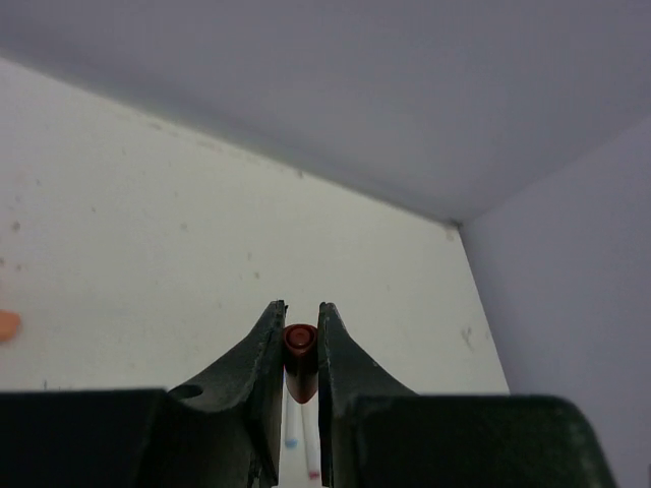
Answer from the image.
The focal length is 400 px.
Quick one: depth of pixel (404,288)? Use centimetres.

68.4

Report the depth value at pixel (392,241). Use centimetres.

72.5

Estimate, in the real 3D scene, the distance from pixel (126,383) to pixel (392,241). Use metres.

0.490

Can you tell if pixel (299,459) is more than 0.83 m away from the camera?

no

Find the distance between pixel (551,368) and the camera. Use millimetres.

750

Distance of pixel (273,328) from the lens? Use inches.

4.6

